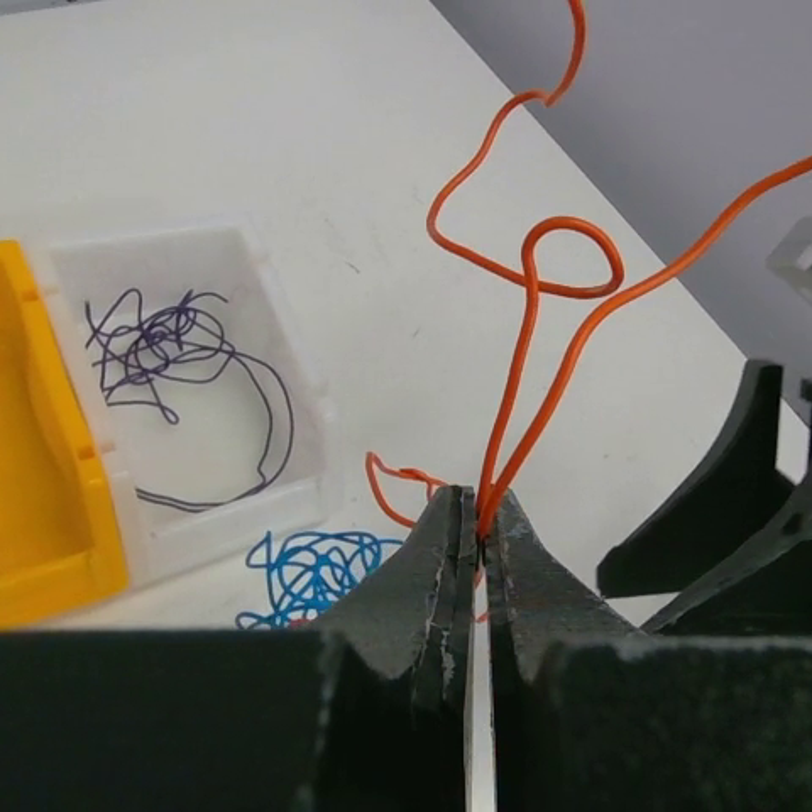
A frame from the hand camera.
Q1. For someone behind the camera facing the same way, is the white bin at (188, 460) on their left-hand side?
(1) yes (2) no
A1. (1)

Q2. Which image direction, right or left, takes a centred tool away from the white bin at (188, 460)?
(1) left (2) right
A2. (2)

